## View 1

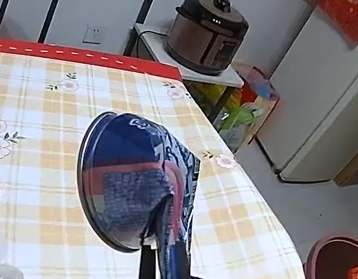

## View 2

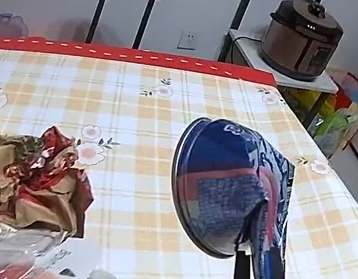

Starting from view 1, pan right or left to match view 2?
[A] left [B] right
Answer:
A
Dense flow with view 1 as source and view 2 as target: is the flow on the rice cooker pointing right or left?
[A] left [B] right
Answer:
B
